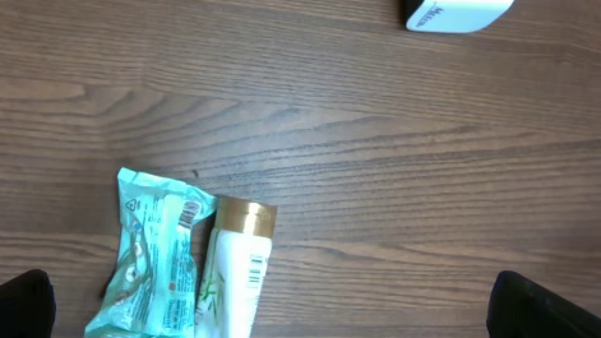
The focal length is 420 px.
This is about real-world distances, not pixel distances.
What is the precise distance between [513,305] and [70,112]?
13.30 inches

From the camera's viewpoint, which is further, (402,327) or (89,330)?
(402,327)

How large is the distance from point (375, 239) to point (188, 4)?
0.273 metres

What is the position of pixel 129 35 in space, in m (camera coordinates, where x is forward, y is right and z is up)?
(0.341, -0.148, 0.116)

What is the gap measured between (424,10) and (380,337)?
0.979 feet

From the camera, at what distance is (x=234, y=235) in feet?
1.019

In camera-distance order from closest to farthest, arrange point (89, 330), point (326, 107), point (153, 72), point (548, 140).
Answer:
point (89, 330) < point (153, 72) < point (326, 107) < point (548, 140)

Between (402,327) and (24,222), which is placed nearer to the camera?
(24,222)

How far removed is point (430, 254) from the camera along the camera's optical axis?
1.333 feet

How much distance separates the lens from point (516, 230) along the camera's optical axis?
0.435 m

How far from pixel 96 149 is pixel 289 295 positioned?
20.4 centimetres

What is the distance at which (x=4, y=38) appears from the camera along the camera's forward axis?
12.30 inches

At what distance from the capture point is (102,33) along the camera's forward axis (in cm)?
33.5

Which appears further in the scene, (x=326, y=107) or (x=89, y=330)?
(x=326, y=107)

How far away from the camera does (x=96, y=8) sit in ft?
1.097

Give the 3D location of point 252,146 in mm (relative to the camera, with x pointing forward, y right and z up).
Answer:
(365, -44, 21)

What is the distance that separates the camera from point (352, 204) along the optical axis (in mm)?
388

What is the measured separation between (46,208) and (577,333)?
34.5cm

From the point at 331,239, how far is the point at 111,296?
18.8 centimetres

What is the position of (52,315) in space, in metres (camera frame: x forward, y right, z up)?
(0.092, -0.057, -0.034)

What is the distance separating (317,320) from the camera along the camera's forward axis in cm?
37.1

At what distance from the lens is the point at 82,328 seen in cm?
31.7

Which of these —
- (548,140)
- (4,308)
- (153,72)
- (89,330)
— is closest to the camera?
(4,308)
